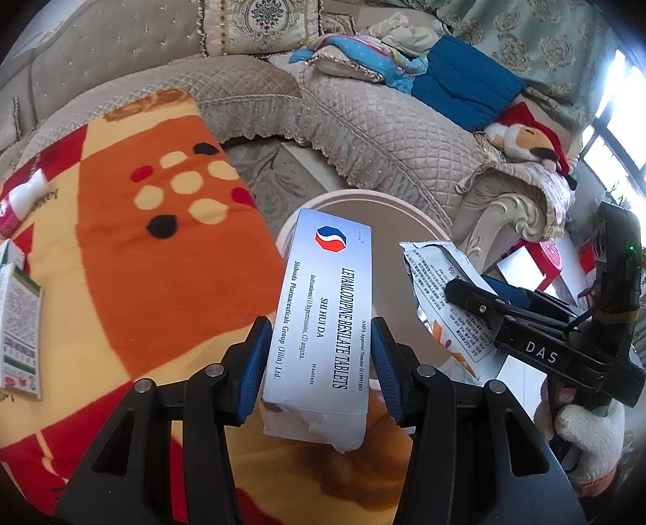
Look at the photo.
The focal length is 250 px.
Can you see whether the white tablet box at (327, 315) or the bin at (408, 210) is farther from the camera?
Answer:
The bin is the more distant one.
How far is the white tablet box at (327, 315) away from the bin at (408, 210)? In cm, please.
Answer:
Looks like 29.0 cm.
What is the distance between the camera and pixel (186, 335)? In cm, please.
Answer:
It's roughly 13.8 cm from the lens.
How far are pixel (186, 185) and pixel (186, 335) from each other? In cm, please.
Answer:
14.6 cm
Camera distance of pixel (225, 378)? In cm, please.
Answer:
7.3 cm.
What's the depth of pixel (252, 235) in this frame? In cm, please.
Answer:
19.3 cm or so.
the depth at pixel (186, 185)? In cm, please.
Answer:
Its depth is about 20.7 cm.
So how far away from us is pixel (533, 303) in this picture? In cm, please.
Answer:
Maybe 15.6 cm.
